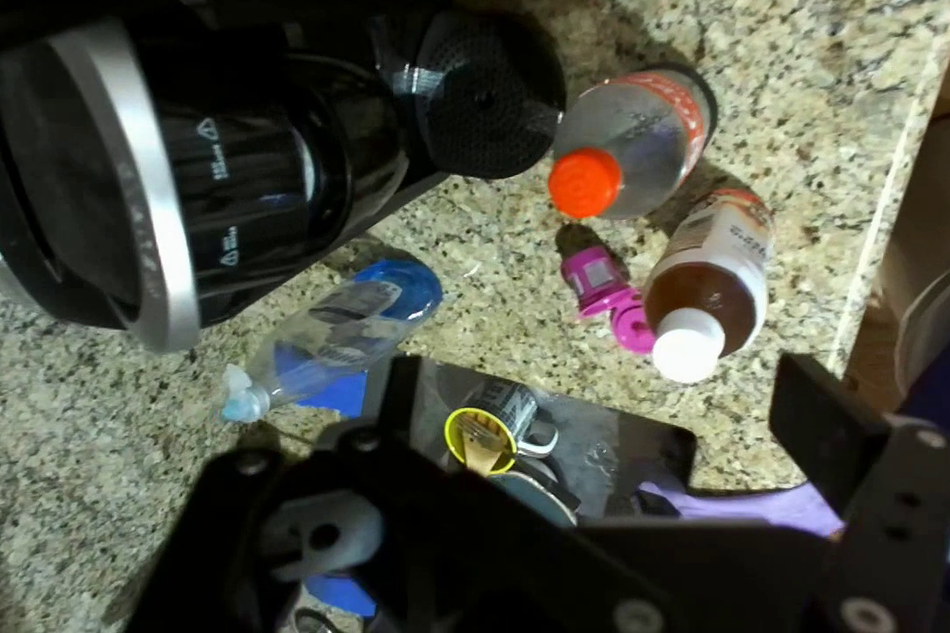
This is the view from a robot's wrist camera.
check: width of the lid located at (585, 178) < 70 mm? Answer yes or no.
Yes

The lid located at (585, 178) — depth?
0.285 m or so.

